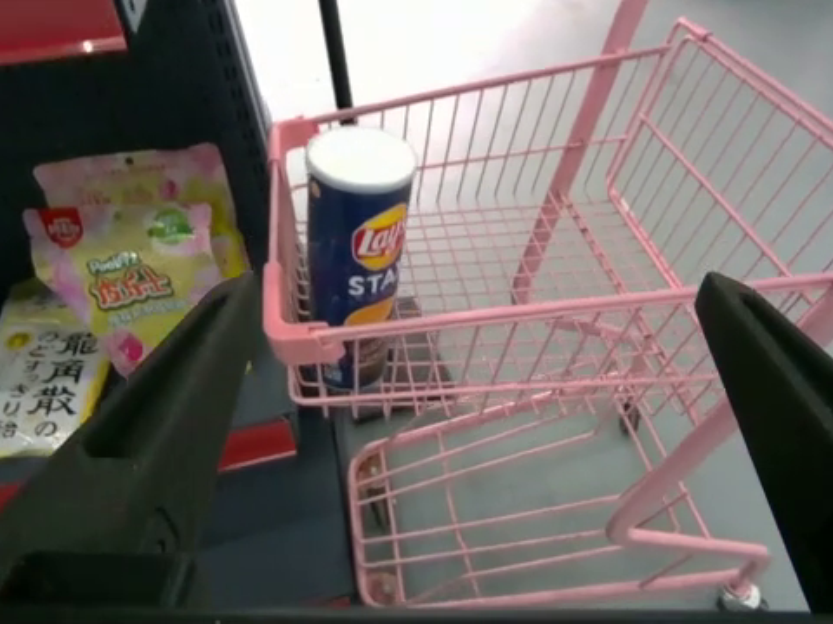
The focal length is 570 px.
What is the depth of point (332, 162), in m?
0.337
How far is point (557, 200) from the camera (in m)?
0.740
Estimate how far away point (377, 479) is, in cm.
95.8
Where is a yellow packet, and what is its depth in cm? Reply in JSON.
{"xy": [124, 260], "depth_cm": 51.5}
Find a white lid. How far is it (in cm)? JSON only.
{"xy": [361, 158], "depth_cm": 34.3}
